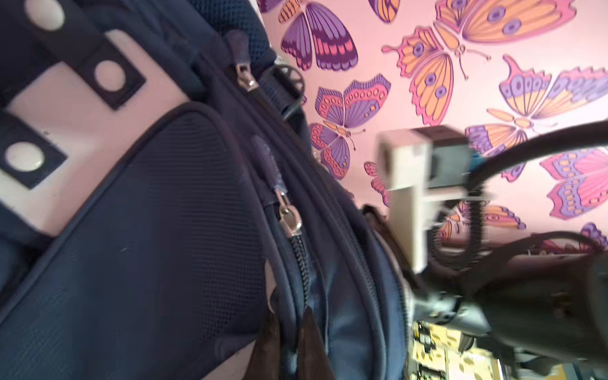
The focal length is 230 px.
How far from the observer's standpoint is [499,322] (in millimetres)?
163

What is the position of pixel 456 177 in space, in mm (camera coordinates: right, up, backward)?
(89, 7, -142)

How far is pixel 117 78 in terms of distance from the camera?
4.16 inches

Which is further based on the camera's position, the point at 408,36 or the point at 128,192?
the point at 408,36

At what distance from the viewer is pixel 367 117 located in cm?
57.0

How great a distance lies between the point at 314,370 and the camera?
0.065 meters

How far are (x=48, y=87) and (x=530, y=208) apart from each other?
814 millimetres

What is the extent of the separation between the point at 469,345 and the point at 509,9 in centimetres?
46.7

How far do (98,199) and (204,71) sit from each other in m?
0.083

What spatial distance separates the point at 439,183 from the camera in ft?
0.467

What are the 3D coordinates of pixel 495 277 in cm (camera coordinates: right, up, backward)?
(13.1, -5.6, -16.7)

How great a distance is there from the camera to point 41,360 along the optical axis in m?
0.111

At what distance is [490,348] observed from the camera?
0.658 ft

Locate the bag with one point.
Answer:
(151,237)

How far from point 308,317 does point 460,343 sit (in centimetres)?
21.8

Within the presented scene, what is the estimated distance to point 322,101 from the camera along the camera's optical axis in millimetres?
583

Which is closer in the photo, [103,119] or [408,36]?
[103,119]

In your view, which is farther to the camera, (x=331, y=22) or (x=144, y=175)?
(x=331, y=22)
